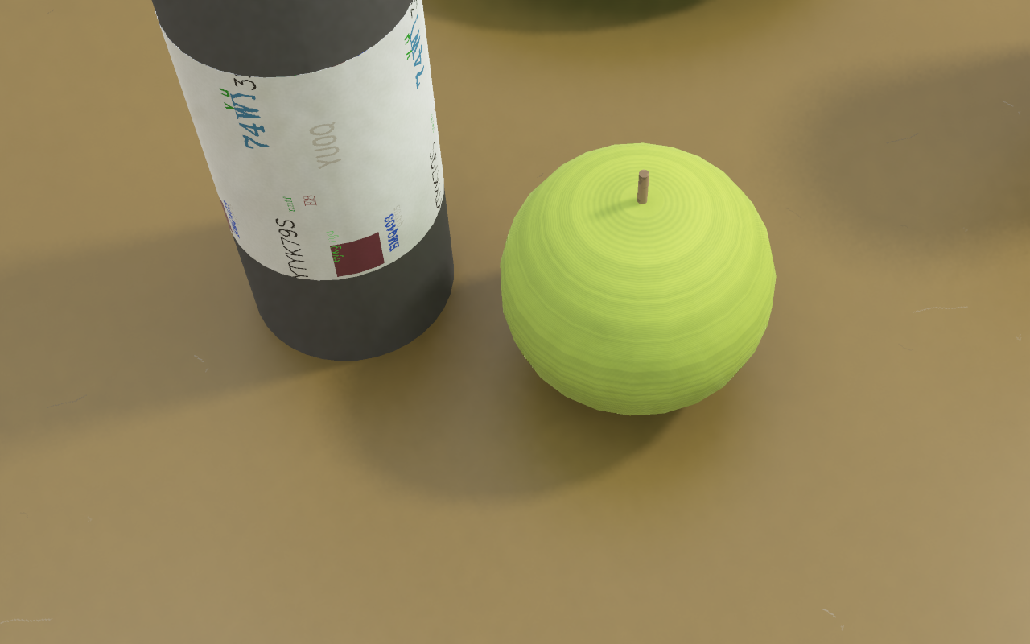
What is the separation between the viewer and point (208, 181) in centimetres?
42.1

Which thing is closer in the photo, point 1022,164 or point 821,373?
point 821,373

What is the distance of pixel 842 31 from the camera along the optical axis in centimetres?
44.9

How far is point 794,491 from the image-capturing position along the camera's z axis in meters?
0.355

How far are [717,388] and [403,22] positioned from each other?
124 mm

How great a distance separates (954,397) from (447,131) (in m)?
0.176

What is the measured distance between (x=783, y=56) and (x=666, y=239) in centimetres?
14.9

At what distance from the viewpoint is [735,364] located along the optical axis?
33.7cm

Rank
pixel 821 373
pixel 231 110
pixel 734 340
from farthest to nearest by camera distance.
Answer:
pixel 821 373
pixel 734 340
pixel 231 110

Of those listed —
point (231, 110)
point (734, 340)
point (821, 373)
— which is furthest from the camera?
point (821, 373)

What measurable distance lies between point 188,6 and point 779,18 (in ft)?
0.788

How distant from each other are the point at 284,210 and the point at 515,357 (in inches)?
3.44

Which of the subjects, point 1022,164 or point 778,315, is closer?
point 778,315

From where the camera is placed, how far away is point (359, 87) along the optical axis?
29.7 centimetres

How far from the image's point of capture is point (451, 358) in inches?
15.03

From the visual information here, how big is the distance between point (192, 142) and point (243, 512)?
13.5 cm

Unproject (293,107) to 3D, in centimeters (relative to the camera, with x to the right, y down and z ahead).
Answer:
(-4.9, -4.7, 29.5)

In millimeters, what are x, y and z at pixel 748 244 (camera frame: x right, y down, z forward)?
(58, -19, 331)

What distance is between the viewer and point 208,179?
0.422 meters

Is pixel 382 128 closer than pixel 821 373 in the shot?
Yes

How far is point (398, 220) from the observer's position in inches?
13.43

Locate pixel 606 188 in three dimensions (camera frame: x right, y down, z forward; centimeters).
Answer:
(2.3, -3.3, 33.0)

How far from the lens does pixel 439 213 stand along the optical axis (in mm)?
362
